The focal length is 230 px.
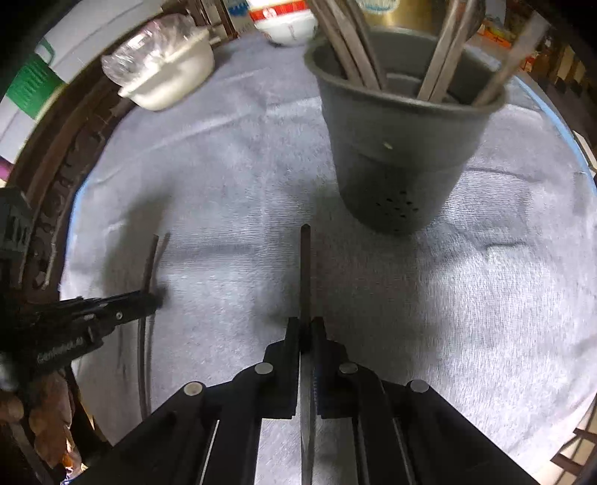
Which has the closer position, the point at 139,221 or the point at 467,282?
the point at 467,282

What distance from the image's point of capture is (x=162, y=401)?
5.63 inches

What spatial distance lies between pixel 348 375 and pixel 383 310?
0.209ft

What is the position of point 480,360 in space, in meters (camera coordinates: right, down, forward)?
(0.113, 0.062, 0.103)

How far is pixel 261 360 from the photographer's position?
0.445 ft

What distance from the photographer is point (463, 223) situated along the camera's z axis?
0.417 feet

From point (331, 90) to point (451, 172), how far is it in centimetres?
5.7

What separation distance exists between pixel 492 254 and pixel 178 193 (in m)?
0.267

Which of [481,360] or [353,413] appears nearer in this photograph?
[353,413]

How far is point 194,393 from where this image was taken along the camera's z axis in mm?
61

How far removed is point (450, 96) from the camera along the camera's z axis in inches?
2.61

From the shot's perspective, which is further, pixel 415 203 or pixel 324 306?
pixel 324 306

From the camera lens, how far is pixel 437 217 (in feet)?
0.434

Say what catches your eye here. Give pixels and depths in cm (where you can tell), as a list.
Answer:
- bowl [168, 78]
- cup [403, 149]: 6.6 cm
- cloth [231, 179]: 17.9 cm

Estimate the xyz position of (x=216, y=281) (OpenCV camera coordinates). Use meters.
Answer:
(-0.061, 0.013, 0.156)

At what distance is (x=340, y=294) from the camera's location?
0.136 meters

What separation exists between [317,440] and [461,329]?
0.374 feet

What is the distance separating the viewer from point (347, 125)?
71 millimetres
